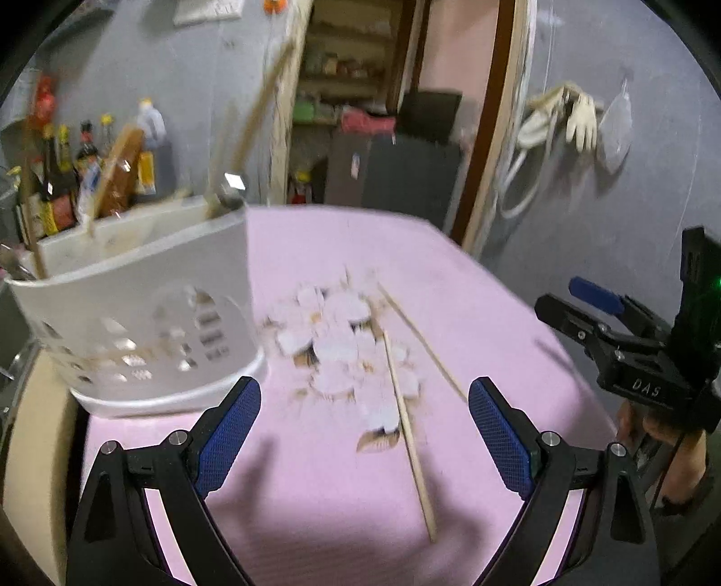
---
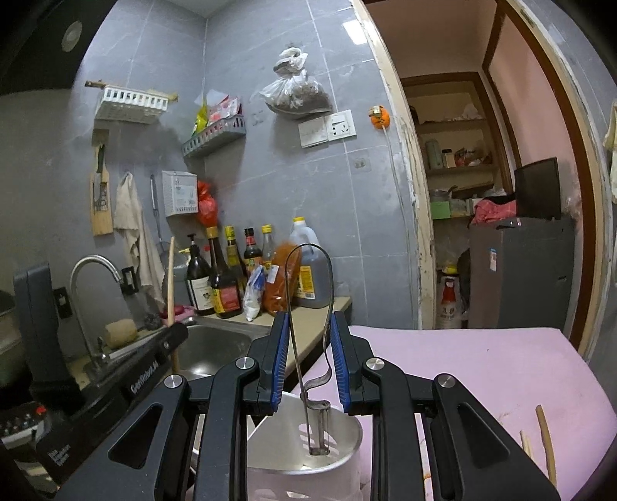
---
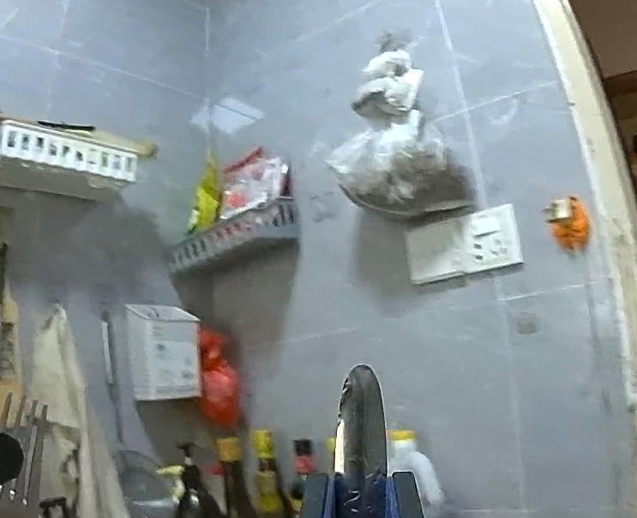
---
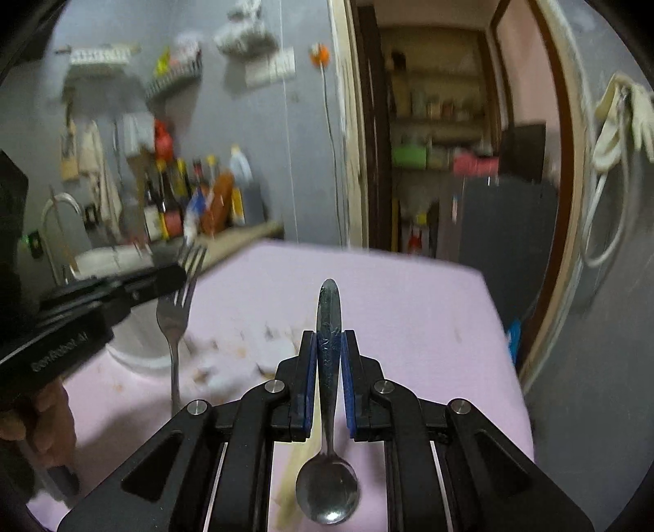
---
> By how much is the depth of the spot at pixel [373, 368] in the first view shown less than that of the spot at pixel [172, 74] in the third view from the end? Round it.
44 cm
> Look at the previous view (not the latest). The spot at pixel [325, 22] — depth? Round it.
approximately 98 cm
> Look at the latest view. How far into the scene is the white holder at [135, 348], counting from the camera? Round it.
approximately 20 cm
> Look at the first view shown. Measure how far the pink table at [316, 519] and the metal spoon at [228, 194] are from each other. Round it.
approximately 18 cm
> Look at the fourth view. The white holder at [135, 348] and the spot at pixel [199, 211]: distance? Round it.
approximately 58 cm
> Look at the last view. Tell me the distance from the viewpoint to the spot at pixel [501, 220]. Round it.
approximately 83 cm
